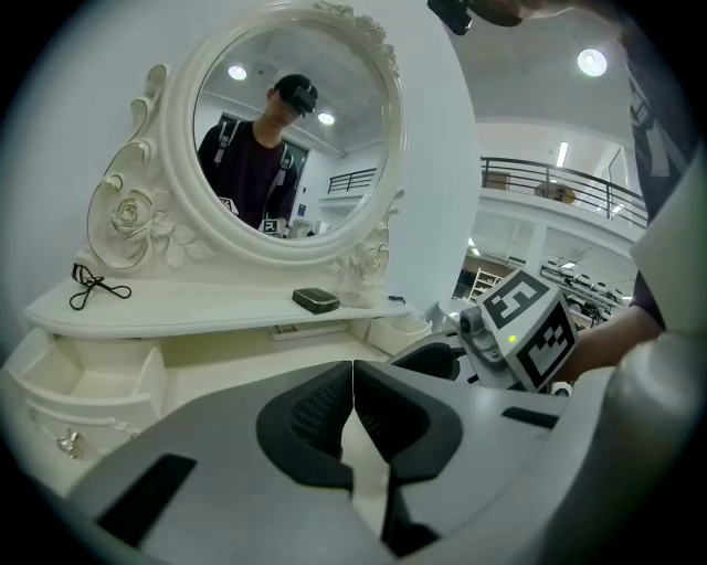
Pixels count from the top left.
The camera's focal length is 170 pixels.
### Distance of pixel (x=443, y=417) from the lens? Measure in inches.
1.7 in.

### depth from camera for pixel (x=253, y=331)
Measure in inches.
11.8 in.

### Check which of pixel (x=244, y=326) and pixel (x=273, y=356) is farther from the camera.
Pixel (x=273, y=356).

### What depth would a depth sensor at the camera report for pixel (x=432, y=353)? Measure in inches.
7.0 in.

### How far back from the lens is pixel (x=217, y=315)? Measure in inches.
6.9 in.

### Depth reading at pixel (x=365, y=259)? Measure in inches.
17.8 in.

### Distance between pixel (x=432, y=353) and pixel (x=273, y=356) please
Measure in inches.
9.9 in.

